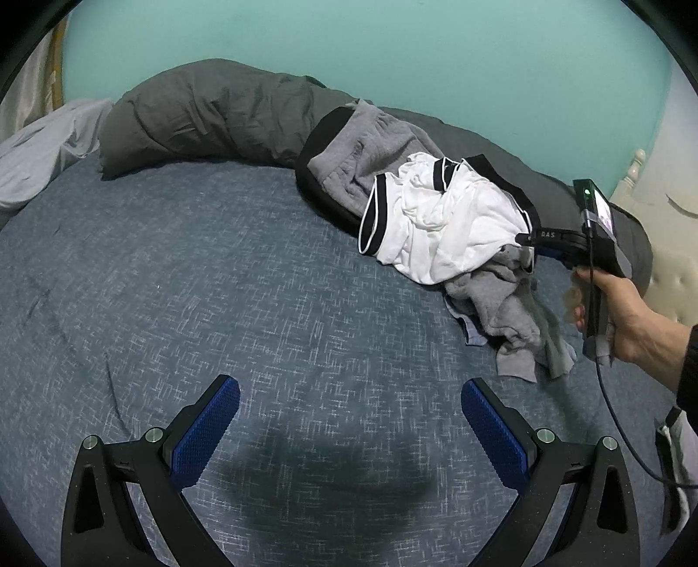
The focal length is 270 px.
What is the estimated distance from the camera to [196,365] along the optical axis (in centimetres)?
21.5

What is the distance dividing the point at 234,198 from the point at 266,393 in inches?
12.98

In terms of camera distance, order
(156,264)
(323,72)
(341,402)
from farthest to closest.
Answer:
(323,72), (156,264), (341,402)

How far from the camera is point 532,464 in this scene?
2.04 inches

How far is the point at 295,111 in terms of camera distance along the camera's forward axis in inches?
17.36

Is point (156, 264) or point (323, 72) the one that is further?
point (323, 72)

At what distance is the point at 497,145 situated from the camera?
62.8 centimetres

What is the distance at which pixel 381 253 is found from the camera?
0.372 meters

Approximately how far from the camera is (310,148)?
41.4cm

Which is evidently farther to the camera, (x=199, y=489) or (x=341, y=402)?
(x=341, y=402)

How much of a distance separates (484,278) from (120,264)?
0.490 meters

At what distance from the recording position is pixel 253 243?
34.0cm

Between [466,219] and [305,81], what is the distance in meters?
0.521

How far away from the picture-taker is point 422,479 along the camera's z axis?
0.638 ft

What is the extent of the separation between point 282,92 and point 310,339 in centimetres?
51.9

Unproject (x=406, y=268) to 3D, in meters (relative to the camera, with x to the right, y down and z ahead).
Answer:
(0.081, -0.040, 0.373)

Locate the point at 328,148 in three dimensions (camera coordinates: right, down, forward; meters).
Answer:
(-0.034, -0.238, 0.385)
